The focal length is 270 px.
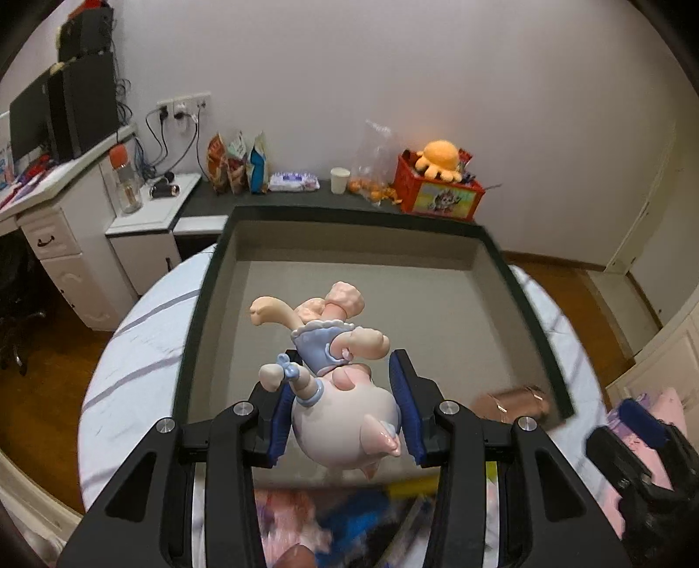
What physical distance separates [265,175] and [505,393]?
3.253 feet

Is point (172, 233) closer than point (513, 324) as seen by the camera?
No

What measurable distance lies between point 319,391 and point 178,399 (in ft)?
0.307

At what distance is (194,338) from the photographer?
154mm

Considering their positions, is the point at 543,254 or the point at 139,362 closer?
the point at 139,362

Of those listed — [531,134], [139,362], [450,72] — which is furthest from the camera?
[531,134]

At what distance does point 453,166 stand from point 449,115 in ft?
0.821

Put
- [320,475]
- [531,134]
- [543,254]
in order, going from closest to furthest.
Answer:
[320,475]
[531,134]
[543,254]

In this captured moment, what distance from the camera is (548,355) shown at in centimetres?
17.9

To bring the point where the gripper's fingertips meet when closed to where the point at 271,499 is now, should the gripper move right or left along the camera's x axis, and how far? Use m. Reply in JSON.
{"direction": "left", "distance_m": 0.043}

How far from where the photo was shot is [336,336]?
0.111 metres

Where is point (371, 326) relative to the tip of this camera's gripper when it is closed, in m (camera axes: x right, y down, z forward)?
(0.026, 0.000, 0.108)

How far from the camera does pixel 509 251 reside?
5.043 feet

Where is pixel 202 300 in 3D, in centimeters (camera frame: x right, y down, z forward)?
(-10.0, 0.9, 17.4)

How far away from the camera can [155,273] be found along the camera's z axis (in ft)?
2.840

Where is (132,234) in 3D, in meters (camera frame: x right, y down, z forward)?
(-0.729, -0.185, 0.707)

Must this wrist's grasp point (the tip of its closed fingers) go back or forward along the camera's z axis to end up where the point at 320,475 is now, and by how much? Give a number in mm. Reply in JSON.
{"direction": "forward", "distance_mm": 20}

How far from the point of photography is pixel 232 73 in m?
0.685

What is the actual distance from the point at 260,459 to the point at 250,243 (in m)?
0.238

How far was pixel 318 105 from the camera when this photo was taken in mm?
835

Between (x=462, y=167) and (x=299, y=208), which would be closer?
(x=299, y=208)

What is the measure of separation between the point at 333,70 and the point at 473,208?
2.534 feet

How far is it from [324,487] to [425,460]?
0.405 feet

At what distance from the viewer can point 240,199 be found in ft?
2.982

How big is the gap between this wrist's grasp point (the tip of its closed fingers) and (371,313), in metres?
0.122

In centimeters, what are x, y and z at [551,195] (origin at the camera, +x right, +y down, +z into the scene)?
(127.0, -56.6, 120.2)

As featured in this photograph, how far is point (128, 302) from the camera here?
872 mm
